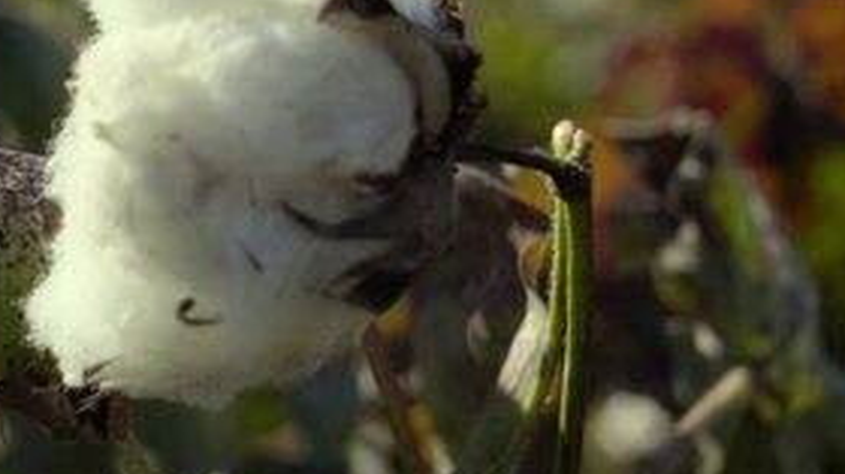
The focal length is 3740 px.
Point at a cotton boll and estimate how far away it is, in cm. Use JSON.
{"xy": [212, 203], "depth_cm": 50.1}
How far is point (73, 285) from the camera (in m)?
0.522
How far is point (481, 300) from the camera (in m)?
0.687
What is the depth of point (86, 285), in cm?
51.9
